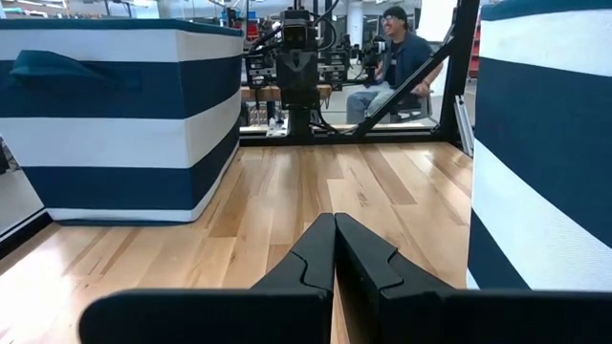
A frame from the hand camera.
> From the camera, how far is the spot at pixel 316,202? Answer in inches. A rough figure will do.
19 in
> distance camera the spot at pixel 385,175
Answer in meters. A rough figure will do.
0.58 m
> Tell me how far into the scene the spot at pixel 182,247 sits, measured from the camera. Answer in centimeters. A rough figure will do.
39 cm
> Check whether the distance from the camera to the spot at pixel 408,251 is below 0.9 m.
Yep
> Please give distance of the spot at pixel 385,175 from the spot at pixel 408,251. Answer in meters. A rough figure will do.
0.23 m
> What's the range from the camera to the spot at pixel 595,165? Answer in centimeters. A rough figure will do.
14 cm
